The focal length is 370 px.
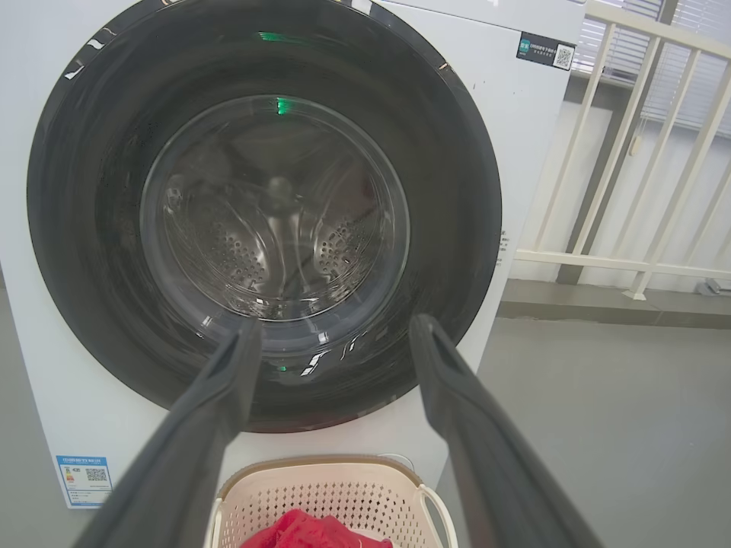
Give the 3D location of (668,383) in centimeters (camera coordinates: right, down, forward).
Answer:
(86.2, 31.1, 110.2)

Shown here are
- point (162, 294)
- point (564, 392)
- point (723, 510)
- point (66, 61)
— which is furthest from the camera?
point (564, 392)

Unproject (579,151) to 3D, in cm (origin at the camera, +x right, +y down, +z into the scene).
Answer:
(78.7, -45.4, 140.6)

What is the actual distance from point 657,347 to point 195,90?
1555 millimetres

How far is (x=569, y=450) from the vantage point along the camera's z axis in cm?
80.1

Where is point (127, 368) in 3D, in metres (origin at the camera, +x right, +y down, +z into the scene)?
(-0.257, 0.104, 0.381)

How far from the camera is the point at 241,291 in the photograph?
44.8 centimetres

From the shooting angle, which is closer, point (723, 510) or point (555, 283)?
point (723, 510)

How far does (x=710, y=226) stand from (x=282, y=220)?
1898 millimetres

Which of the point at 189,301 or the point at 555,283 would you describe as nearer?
the point at 189,301

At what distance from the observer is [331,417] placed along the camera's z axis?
1.483ft

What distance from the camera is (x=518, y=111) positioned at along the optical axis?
39.6cm

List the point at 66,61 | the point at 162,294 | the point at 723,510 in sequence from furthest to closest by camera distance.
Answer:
1. the point at 723,510
2. the point at 162,294
3. the point at 66,61

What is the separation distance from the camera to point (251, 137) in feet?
1.18

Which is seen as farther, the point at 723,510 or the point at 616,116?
the point at 616,116

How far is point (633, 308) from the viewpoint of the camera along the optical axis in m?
1.48

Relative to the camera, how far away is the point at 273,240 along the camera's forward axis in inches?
17.05

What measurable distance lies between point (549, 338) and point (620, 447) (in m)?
0.46

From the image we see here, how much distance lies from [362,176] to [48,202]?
296 millimetres

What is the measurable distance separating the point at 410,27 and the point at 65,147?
310mm

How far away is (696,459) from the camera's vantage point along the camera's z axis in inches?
32.56

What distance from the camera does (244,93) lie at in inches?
12.68

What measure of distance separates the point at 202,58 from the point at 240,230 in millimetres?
185
